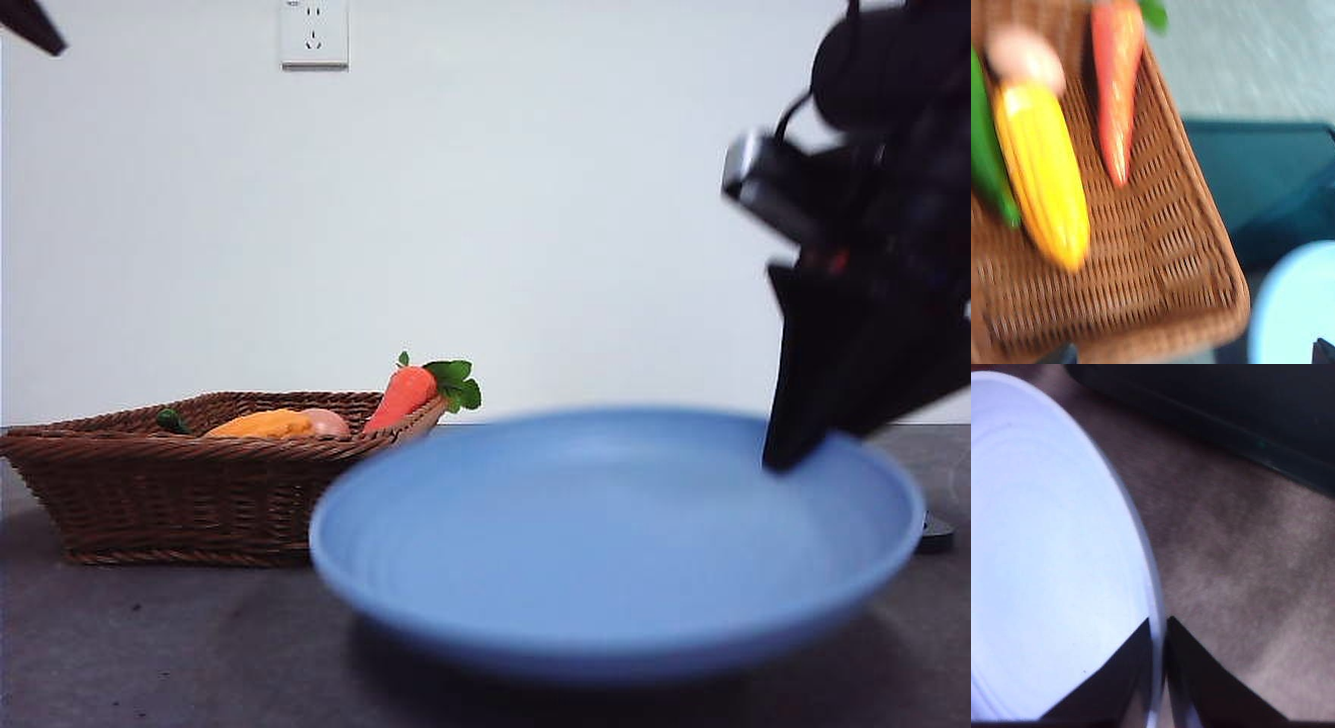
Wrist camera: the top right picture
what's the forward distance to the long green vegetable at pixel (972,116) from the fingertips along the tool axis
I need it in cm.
22.0 cm more.

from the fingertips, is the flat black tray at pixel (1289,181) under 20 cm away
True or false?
false

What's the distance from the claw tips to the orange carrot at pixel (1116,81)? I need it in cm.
Distance is 30.1 cm.

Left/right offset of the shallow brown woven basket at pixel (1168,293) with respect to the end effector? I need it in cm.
From here, 2.2 cm left.

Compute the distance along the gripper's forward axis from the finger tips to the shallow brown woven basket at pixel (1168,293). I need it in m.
Approx. 0.216 m.

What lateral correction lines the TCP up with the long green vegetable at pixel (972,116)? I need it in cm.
About 15.3 cm left.

